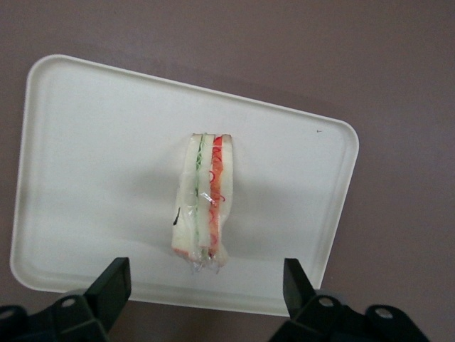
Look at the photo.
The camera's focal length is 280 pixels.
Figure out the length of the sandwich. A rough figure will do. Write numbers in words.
Six inches

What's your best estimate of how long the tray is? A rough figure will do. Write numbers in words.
Fifteen inches

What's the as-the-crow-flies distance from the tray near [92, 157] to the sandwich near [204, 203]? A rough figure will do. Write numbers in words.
Six inches

